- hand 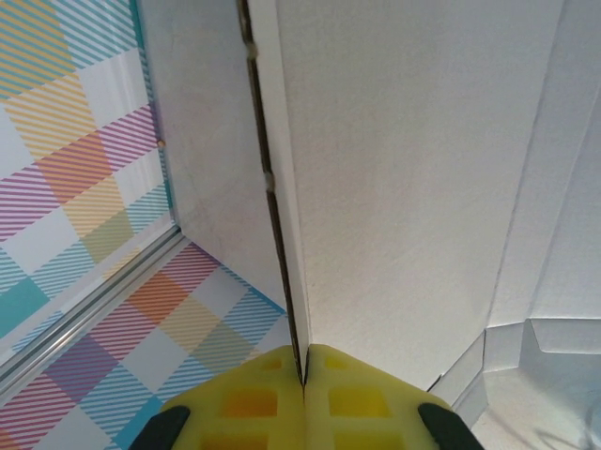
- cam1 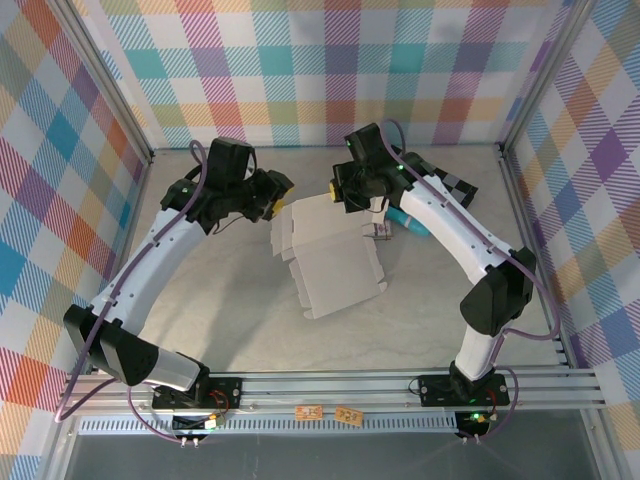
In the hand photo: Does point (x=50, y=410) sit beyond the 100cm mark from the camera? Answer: No
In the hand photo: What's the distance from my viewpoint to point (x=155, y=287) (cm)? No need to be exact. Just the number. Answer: 76
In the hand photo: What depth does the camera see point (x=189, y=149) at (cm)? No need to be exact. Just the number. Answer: 54
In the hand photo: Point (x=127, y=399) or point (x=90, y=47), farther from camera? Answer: point (x=127, y=399)
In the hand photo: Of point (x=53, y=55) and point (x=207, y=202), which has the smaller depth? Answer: point (x=53, y=55)
